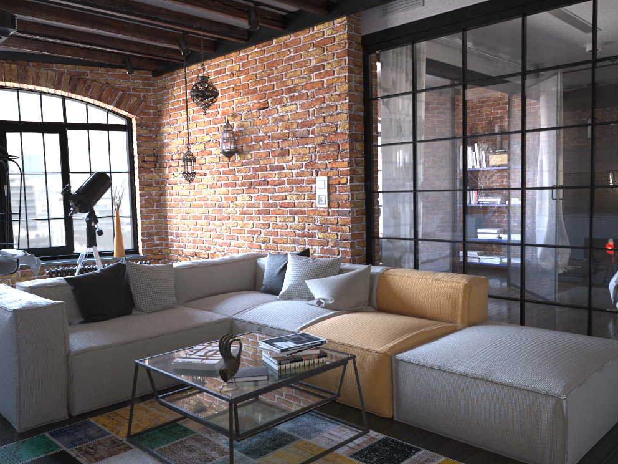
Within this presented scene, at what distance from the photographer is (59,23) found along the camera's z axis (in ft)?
14.7

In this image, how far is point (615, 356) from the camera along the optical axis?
9.02ft

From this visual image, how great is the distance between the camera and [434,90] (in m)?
4.08

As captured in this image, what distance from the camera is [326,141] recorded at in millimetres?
4605

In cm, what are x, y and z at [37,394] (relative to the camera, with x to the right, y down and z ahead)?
(-142, 85, 288)

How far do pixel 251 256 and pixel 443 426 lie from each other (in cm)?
261

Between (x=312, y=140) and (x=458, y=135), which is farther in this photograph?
(x=312, y=140)

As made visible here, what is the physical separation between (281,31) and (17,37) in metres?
2.50

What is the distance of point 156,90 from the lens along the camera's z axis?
6417 millimetres

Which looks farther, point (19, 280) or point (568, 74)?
point (19, 280)

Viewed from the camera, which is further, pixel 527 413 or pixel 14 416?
pixel 14 416

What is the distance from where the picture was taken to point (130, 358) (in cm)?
324

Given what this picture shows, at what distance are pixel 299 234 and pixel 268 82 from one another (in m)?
1.43

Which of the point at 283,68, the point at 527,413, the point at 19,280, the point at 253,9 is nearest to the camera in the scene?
the point at 527,413

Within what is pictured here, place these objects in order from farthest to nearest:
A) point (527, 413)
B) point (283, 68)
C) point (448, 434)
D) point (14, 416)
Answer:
point (283, 68)
point (14, 416)
point (448, 434)
point (527, 413)

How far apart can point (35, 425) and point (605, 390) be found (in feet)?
9.37

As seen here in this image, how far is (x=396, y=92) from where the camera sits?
432 cm

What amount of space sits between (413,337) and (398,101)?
2.02 m

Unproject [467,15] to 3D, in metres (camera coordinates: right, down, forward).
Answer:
(1.10, -1.50, 3.83)

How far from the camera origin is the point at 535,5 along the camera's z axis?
3512 mm

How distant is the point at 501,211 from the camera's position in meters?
3.77

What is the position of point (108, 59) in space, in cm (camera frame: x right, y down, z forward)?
(-210, -180, 581)

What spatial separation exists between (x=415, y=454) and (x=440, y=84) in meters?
2.64
